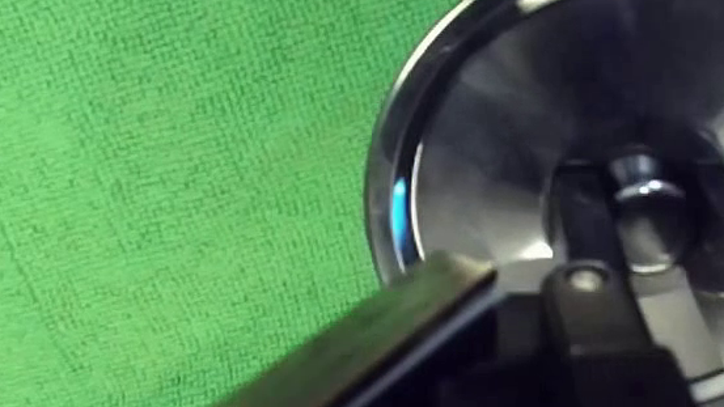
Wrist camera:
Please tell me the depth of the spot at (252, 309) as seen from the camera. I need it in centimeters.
About 27.7 cm from the camera.
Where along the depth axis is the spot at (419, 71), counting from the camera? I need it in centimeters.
17.0 cm.
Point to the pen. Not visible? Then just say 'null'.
null
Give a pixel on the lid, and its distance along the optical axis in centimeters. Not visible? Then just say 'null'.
(550, 83), 16.9 cm
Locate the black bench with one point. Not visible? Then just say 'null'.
null
